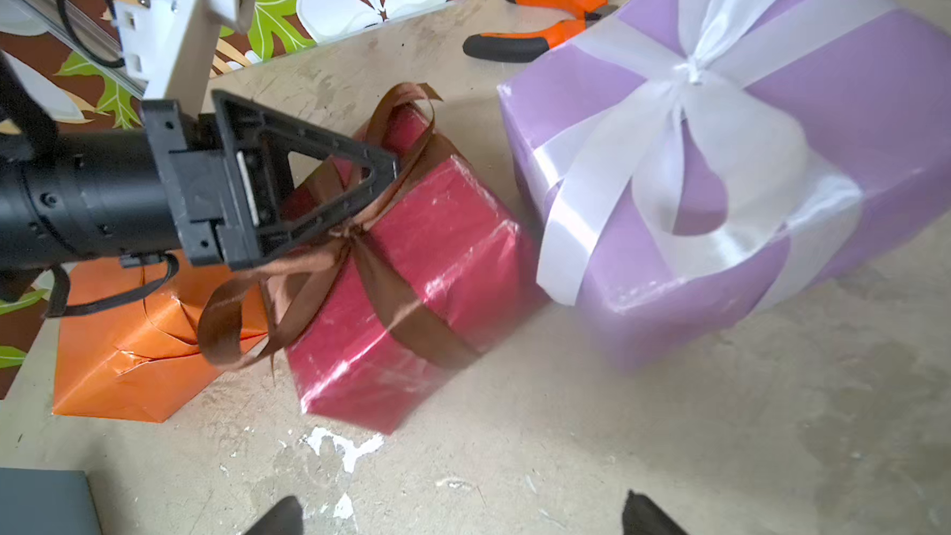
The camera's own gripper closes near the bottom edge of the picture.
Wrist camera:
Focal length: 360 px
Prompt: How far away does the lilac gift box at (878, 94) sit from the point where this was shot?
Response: About 11.5 cm.

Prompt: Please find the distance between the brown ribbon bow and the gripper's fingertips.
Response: About 14.6 cm.

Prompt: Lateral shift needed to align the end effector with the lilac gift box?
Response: Right by 13.3 cm.

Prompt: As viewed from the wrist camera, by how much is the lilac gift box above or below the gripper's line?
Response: Up by 9.4 cm.

